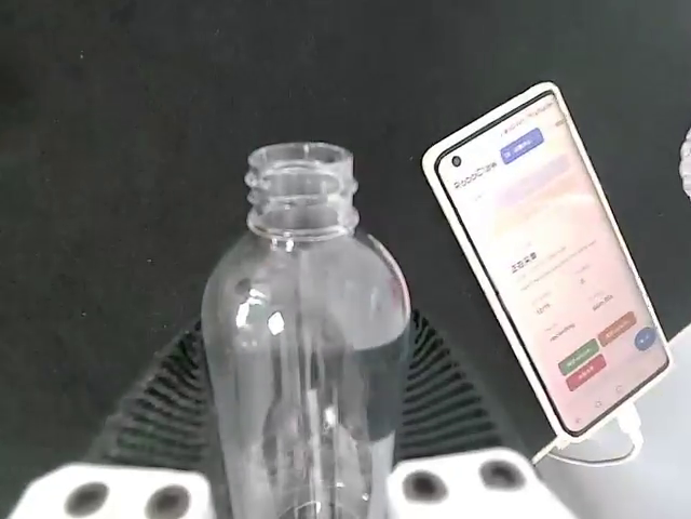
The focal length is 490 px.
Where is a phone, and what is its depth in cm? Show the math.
Pixel: (546, 254)
Endpoints: (483, 115), (626, 402)
Apparent span = √((626 − 483)² + (402 − 115)²) = 321 px
Actual span ≈ 15.5 cm
Distance from the camera = focal length × actual span ÷ apparent span = 490 × 15.5 ÷ 321 = 23.7 cm
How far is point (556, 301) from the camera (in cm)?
22.6
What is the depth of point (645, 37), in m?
0.232
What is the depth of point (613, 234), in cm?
23.1
